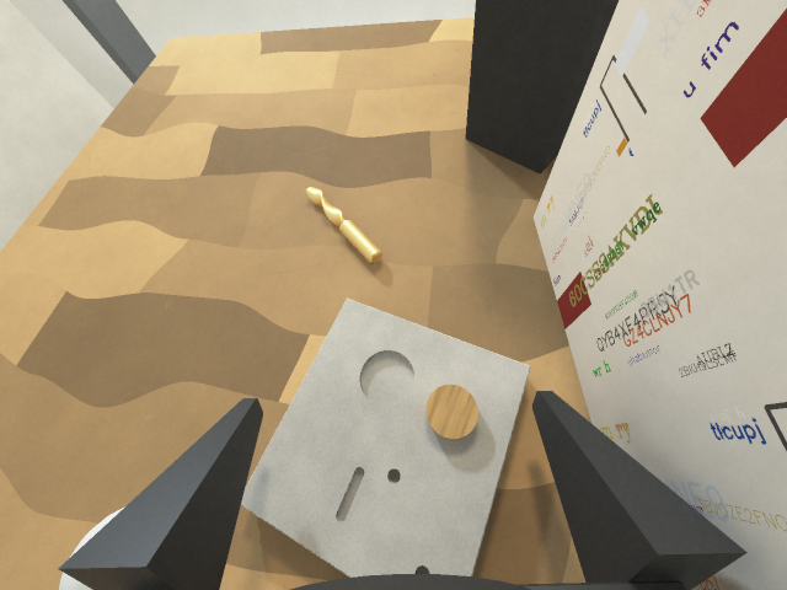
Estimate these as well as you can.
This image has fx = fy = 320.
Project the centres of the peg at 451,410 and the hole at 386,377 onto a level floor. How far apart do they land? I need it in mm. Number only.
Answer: 32
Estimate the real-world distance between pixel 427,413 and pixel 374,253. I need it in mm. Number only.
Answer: 93
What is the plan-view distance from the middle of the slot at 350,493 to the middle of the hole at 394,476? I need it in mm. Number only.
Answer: 19
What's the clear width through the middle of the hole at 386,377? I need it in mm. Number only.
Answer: 26
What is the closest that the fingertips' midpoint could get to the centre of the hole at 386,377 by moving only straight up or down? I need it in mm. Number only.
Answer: 15
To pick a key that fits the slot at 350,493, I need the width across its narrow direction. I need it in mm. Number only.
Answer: 4
